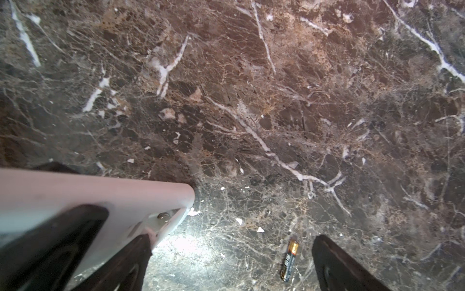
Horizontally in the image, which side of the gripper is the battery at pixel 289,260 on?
Right
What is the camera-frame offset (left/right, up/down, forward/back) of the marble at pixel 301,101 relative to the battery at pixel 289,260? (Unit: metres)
0.019 metres to the right, 0.179 metres up, 0.011 metres forward
